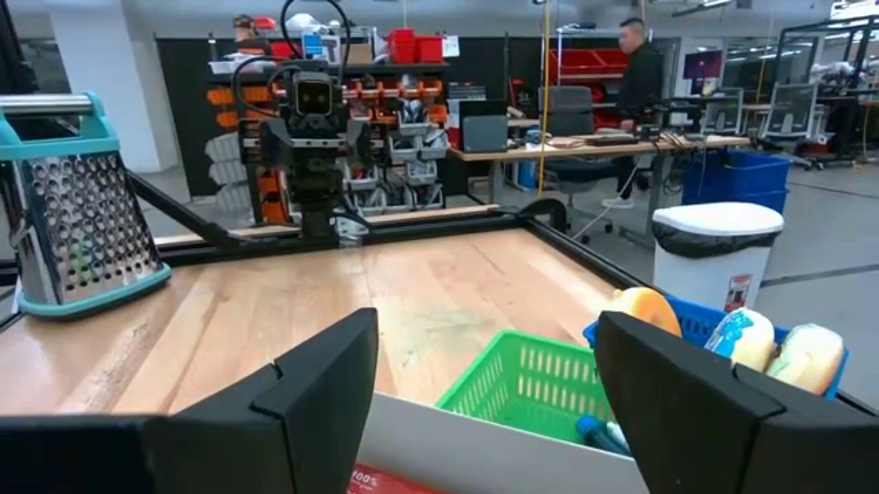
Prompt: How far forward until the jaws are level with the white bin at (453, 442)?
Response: 8.9 centimetres

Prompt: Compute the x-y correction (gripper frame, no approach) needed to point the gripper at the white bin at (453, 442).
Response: left: 0.4 centimetres, then down: 12.3 centimetres

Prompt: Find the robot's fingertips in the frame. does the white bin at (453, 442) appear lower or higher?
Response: lower

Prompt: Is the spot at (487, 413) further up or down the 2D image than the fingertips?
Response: down

